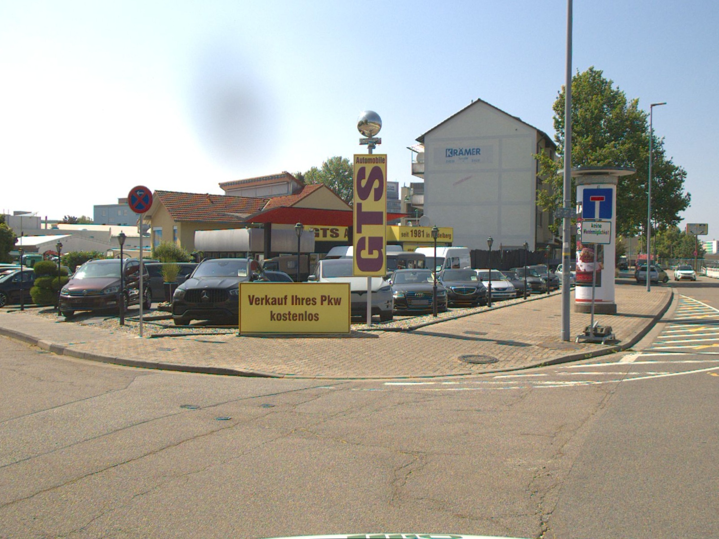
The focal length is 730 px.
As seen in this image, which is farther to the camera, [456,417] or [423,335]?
[423,335]

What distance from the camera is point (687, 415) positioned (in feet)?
25.3

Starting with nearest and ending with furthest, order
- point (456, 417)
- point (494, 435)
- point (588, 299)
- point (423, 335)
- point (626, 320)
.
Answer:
point (494, 435), point (456, 417), point (423, 335), point (626, 320), point (588, 299)

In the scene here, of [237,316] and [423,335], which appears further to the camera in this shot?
[237,316]

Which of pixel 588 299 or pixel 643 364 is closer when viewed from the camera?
pixel 643 364

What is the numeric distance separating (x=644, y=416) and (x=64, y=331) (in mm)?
14710

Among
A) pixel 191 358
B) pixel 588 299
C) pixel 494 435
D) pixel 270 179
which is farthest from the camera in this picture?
pixel 270 179

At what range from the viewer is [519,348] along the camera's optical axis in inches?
534

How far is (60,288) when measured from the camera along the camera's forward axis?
24834 millimetres

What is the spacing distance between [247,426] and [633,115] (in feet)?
194

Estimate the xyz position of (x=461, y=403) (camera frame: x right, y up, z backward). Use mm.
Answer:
(1219, -1530, -8682)

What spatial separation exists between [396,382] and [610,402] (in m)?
3.31

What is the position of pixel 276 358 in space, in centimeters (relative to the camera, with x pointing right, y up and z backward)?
(-146, -150, -1284)

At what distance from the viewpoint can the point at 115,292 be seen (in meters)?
21.4

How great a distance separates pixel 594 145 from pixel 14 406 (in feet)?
189

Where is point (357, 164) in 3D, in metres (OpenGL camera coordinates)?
(-0.05, 2.23, -16.19)

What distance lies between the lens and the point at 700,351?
13492 mm

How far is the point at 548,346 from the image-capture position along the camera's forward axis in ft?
45.3

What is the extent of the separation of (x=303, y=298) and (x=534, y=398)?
7377 millimetres

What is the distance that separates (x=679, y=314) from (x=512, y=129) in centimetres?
4150

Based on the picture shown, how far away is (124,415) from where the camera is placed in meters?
7.79

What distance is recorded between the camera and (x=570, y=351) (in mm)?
13180

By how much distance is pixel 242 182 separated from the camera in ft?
213
